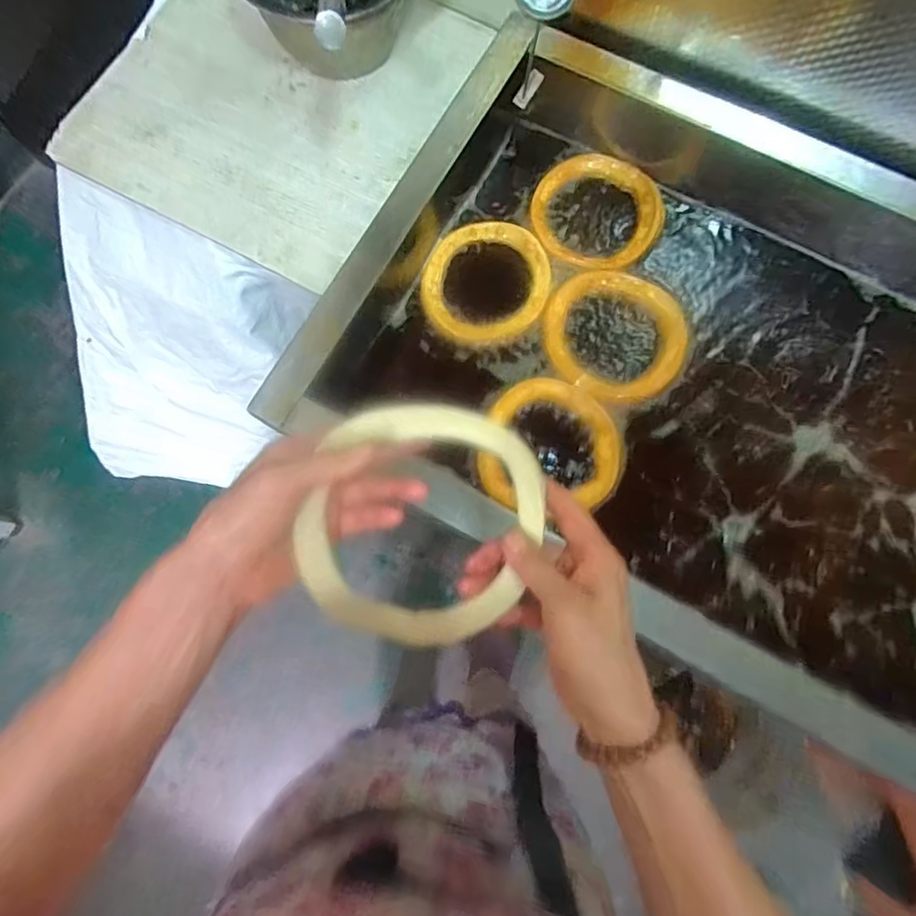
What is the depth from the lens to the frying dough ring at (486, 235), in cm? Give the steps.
Edge pixels: (418, 284), (552, 284)
Physical span across the line of sight ≈ 16.2 cm
Span in pixels = 552 - 418 = 134 px
Focal length ≈ 560 px
Distance from the camera = focal length * physical span / span in pixels = 560 * 16.2 / 134 = 67.7 cm
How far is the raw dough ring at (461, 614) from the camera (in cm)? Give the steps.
Edge pixels: (293, 526), (545, 524)
Physical span across the line of sight ≈ 15.3 cm
Span in pixels = sqrt((545 - 293)^2 + (526 - 524)^2) = 252 px
Distance from the camera = focal length * physical span / span in pixels = 560 * 15.3 / 252 = 34.0 cm
